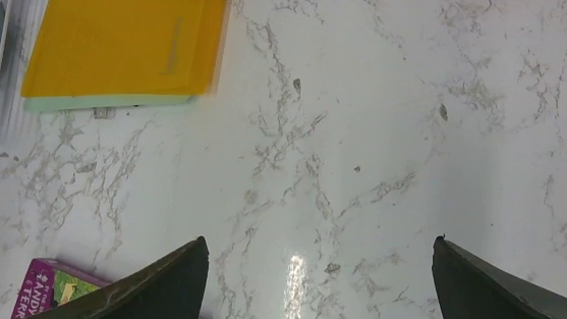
Q1. Trimming one side off the image so that the purple book is cut out, which side goes, the right or left?
[A] left
[B] right
A1. [A] left

Q2. If this photo were cropped to just its right half, would most of the purple book survive the crop?
[A] no
[B] yes
A2. [A] no

Q3. A stop to keep the orange folder from being shoved away by the gripper should go on which side of the orange folder, left or right, in the camera's view?
[A] right
[B] left
A3. [B] left

